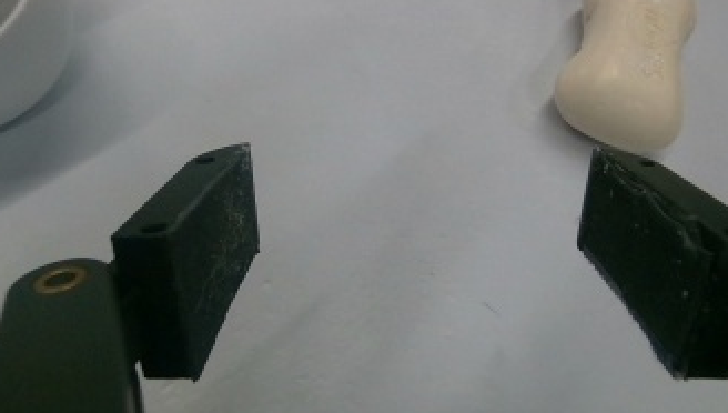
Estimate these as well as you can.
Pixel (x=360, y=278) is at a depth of 16 centimeters.
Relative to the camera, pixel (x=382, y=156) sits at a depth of 19 centimeters.
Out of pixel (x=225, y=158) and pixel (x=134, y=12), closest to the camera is pixel (x=225, y=158).
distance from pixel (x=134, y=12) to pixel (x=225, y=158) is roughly 14 centimeters
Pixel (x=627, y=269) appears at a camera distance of 9 centimeters.
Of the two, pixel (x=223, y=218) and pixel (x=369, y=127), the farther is pixel (x=369, y=127).
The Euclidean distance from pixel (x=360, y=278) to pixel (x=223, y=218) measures 8 centimeters.
